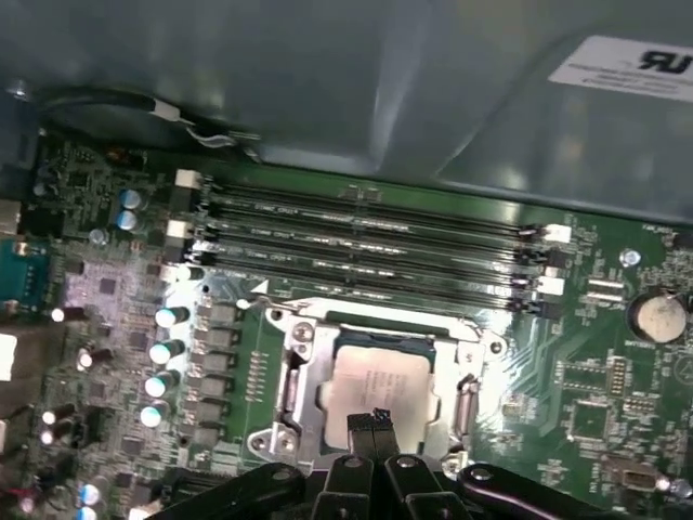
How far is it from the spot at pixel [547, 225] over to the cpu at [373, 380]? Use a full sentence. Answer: The direct distance between the spot at pixel [547, 225] and the cpu at [373, 380] works out to 3.7 inches.
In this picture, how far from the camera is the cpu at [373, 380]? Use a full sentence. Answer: The camera sees the cpu at [373, 380] at a depth of 6.9 inches.
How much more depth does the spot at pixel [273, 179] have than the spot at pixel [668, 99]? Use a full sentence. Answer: Seen from the camera, the spot at pixel [273, 179] lies further off than the spot at pixel [668, 99] by about 4.0 inches.
